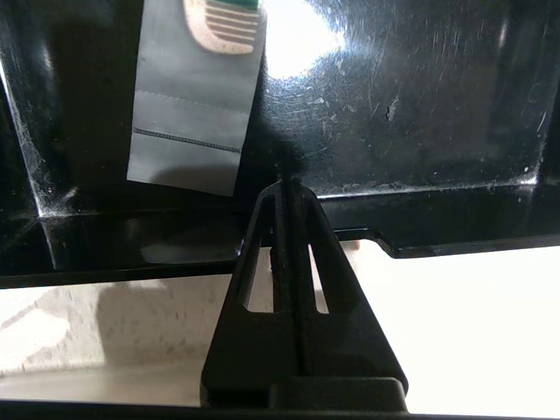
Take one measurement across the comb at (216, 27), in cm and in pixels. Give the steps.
True span ≈ 2.5 cm
Edges: (188, 27), (258, 27)
Span in the image = 258 - 188 = 70 px
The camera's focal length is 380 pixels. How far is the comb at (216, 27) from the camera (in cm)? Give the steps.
Depth = focal length * true span / span in the image = 380 * 2.5 / 70 = 13.6 cm
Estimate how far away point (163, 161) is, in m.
0.146
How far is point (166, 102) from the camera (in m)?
0.140
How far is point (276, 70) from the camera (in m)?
0.139
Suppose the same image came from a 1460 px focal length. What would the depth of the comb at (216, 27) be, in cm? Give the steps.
Depth = focal length * true span / span in the image = 1460 * 2.5 / 70 = 52.1 cm
